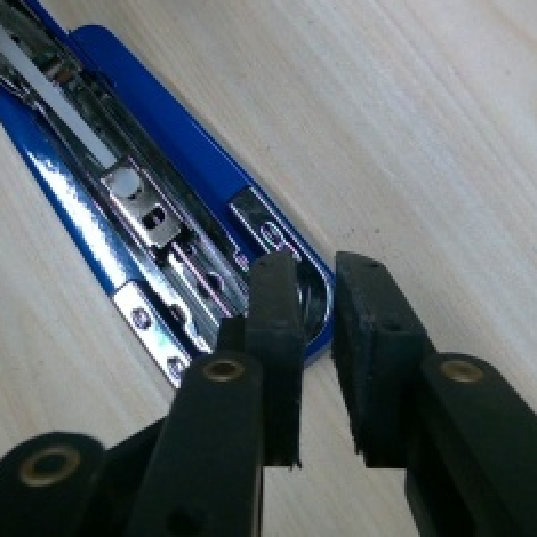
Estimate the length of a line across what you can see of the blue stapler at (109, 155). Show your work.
True size: about 5.2 cm
Edge pixels: (50, 202), (177, 102)
Size in the image = sqrt((177 - 50)^2 + (202 - 102)^2) = 162 px
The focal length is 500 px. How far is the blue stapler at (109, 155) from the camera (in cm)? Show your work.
Distance from the camera = focal length * true size / size in the image = 500 * 5.2 / 162 = 16.0 cm
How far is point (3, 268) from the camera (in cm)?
16.8
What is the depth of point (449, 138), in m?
0.16
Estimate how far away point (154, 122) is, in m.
0.16
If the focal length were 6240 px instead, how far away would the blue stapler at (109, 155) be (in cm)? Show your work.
Distance from the camera = focal length * true size / size in the image = 6240 * 5.2 / 162 = 200.3 cm
